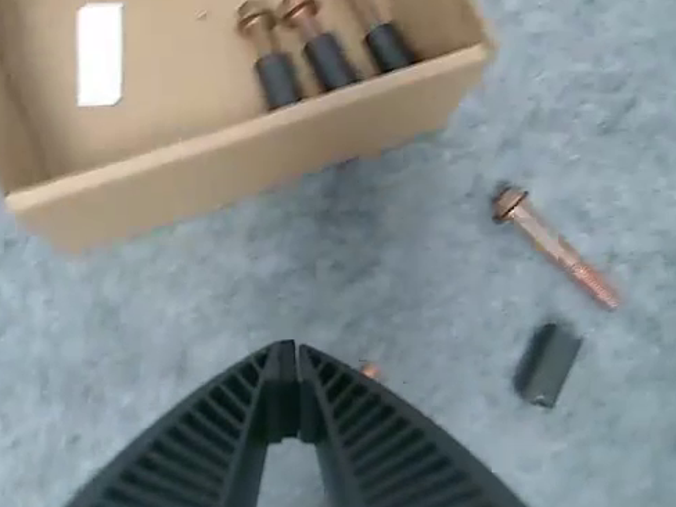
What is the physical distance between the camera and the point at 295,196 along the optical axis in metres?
0.292

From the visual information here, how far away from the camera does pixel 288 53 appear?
0.305 metres

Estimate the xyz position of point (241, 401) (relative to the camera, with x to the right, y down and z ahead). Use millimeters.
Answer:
(-18, 28, 118)

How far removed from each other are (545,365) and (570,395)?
0.025 metres

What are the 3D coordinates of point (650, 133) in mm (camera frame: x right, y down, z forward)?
(158, -61, 318)

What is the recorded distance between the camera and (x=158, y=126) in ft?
0.957

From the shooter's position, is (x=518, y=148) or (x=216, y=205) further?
(x=518, y=148)

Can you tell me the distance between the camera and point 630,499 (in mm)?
275

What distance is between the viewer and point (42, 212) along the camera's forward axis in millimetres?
222

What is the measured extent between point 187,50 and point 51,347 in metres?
0.150

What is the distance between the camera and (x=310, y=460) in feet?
0.871

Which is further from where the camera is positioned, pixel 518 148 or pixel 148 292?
pixel 518 148

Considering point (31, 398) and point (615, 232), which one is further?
point (615, 232)

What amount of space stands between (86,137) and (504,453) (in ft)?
0.772

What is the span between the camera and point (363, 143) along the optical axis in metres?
0.282

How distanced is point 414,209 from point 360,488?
215 millimetres

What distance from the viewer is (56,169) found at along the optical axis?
282 mm

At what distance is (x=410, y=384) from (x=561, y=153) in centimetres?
13.7

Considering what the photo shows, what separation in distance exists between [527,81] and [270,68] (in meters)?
0.131

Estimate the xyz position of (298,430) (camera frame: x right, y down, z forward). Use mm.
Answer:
(-8, 35, 125)

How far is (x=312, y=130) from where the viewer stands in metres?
0.243
